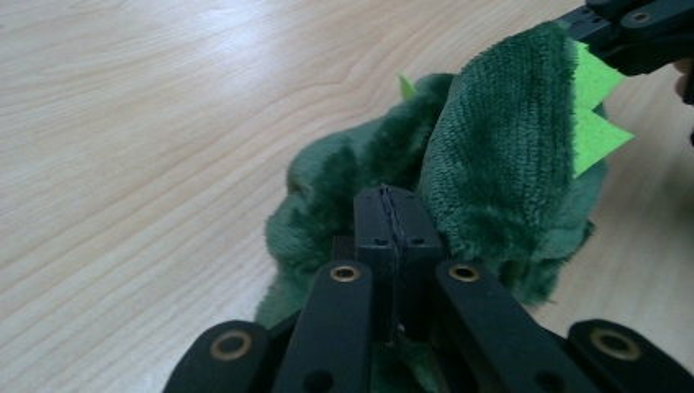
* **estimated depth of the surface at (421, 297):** 7.9 centimeters
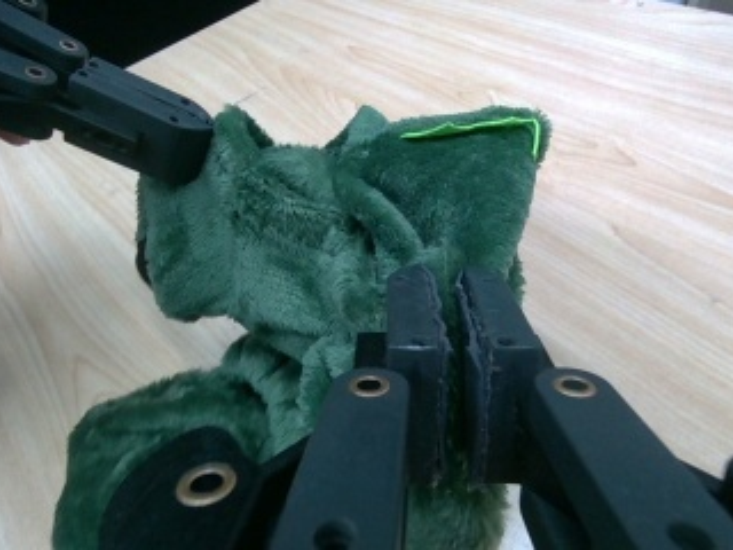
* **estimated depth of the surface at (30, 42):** 15.1 centimeters
